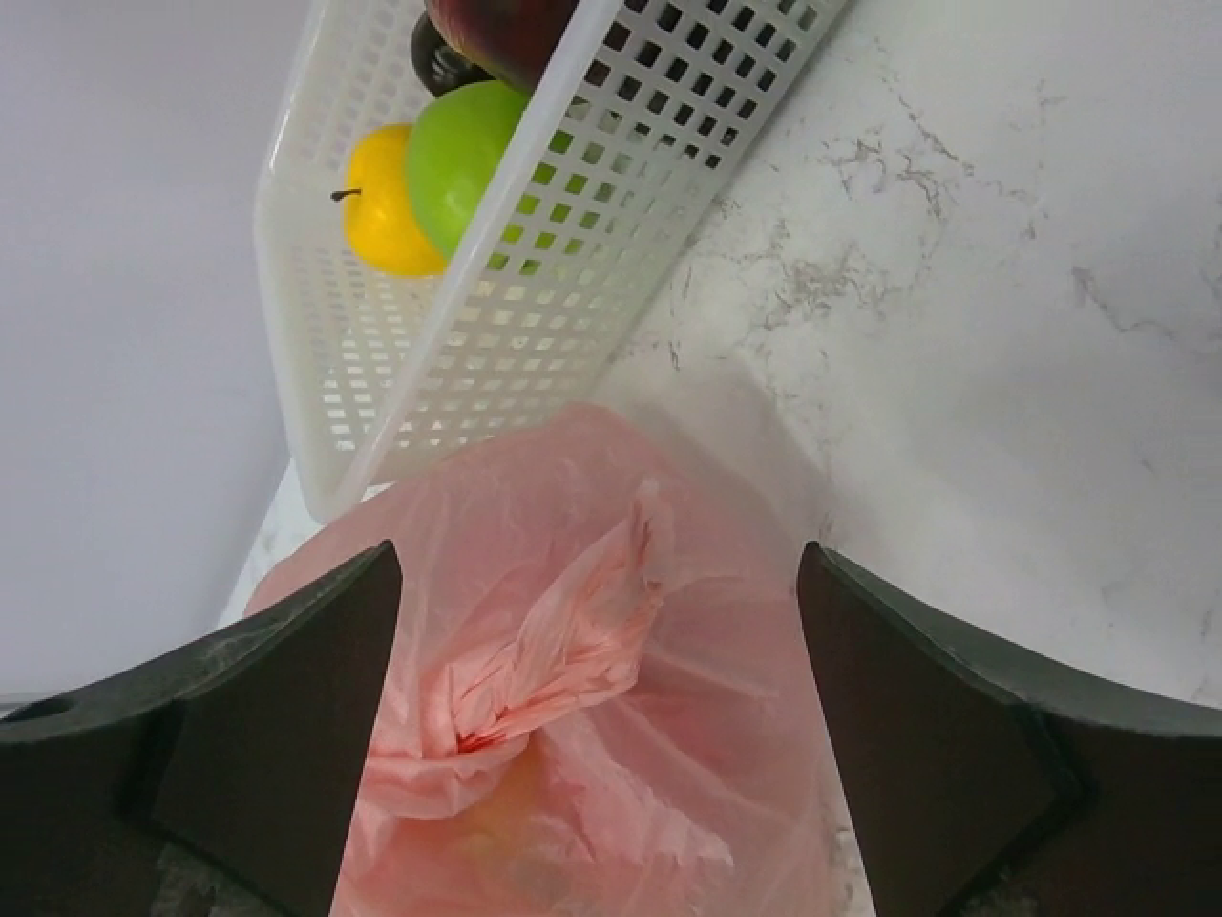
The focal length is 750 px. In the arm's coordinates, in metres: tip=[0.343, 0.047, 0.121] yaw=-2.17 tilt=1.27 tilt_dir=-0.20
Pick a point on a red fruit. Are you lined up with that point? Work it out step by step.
Red fruit: at (510, 37)
Spot straight below the gripper: (895, 579)
Error right in the image: about -0.032 m
Error up in the image: about 0.143 m
Image right, in the arm's axes = (cos(yaw), sin(yaw)) = (cos(-2.17), sin(-2.17)) = (-0.564, -0.826)
Image up, in the arm's axes = (-sin(yaw), cos(yaw)) = (0.826, -0.564)
Move = error right * image right + error up * image up = -0.032 * (-0.564, -0.826) + 0.143 * (0.826, -0.564) = (0.136, -0.054) m
Goal = tip + move = (0.343, 0.047) + (0.136, -0.054) = (0.479, -0.007) m
Distance to move = sqrt(0.136^2 + (-0.054)^2) = 0.146 m
Lined up (within 0.02 m)? 0.146 >= 0.02, so no
